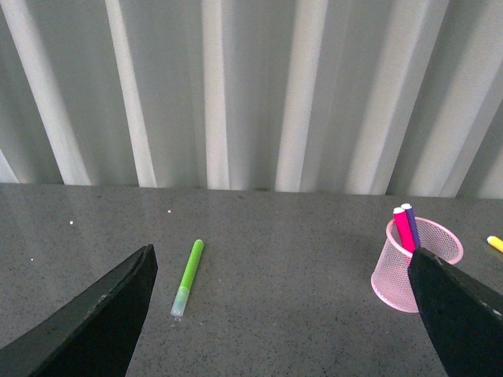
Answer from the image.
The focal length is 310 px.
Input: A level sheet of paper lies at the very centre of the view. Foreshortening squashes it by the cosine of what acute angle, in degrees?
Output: 59
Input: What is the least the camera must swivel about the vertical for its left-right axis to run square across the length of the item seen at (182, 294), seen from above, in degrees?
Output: 4
